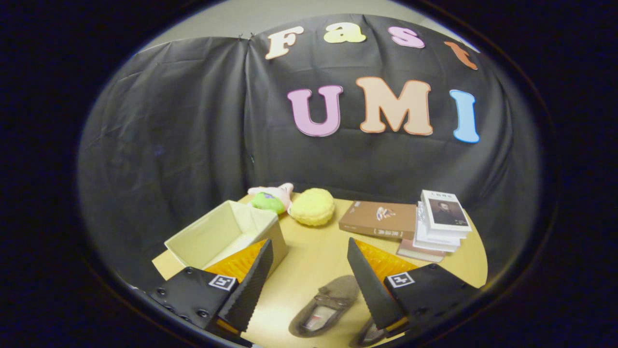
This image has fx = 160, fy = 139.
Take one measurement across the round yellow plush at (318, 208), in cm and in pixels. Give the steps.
True span: about 14.2 cm
Edge pixels: (297, 198), (332, 216)
Apparent span = sqrt((332 - 297)^2 + (216 - 198)^2) = 39 px
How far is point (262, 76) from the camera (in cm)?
79.7
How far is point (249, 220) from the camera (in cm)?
43.8
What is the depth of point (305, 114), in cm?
79.6
